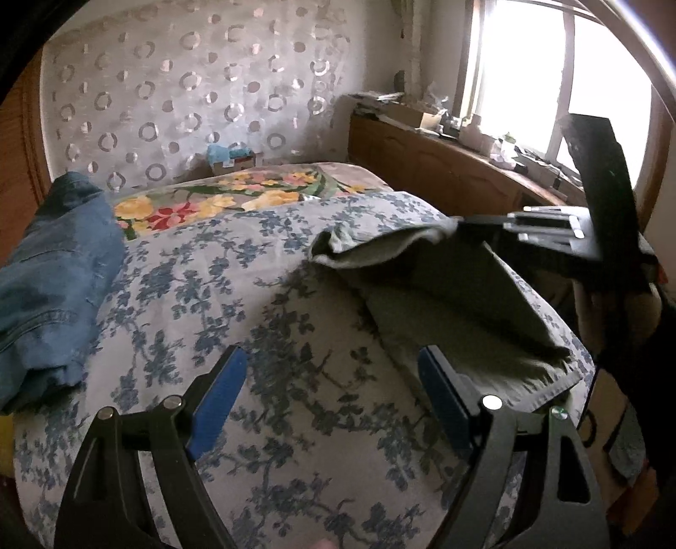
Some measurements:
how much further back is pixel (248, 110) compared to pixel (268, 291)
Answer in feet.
4.1

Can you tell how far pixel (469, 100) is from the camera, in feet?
4.4

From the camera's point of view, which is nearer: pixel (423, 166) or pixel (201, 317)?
pixel (201, 317)

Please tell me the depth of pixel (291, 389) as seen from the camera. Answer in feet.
0.6

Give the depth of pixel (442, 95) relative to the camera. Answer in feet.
4.8

